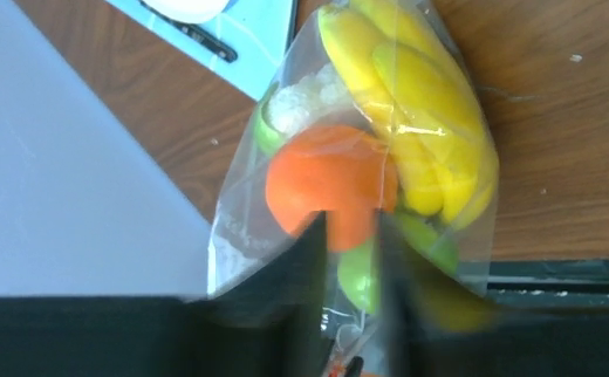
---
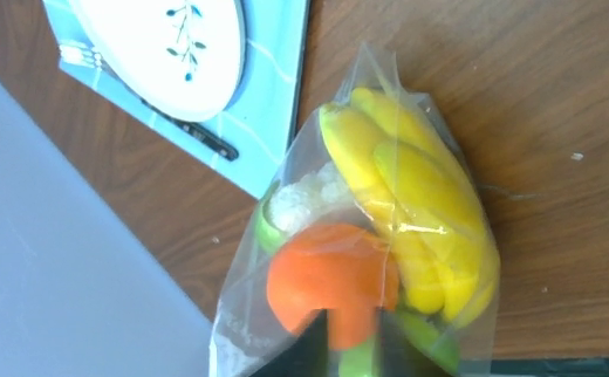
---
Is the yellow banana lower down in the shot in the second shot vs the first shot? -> Yes
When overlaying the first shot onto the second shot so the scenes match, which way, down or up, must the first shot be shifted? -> Down
